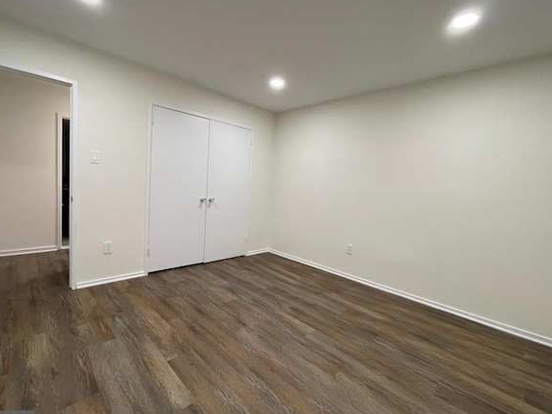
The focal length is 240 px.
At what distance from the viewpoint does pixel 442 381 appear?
1633mm

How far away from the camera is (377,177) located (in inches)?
122

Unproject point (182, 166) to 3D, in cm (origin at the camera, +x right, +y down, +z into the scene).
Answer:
(-123, -54, 310)

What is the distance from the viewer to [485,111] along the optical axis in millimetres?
2364

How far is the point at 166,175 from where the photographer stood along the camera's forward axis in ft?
9.71

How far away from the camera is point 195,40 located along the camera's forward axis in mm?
2089

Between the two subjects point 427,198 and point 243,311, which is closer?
point 243,311

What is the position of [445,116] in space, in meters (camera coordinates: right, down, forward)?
(1.77, -0.96, 2.58)

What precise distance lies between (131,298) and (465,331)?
3.16 metres

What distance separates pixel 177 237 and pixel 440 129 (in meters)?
3.37

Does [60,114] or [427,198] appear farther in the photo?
[60,114]

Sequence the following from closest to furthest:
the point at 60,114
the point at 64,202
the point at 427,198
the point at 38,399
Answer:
the point at 38,399 → the point at 427,198 → the point at 60,114 → the point at 64,202

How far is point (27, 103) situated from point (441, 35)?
16.5 ft

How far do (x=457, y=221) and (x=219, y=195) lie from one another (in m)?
2.92

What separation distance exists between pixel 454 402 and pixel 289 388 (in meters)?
0.96

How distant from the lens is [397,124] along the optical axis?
2.92 m

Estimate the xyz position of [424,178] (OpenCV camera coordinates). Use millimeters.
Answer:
(1642, -327, 2738)

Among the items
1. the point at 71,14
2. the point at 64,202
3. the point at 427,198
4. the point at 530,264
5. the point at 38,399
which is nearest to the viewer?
the point at 38,399

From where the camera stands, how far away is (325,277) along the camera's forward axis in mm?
3367

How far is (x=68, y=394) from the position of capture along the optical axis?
126 cm

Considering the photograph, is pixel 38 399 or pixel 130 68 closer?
pixel 38 399

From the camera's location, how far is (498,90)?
230 cm

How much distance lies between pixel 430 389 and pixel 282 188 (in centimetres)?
316
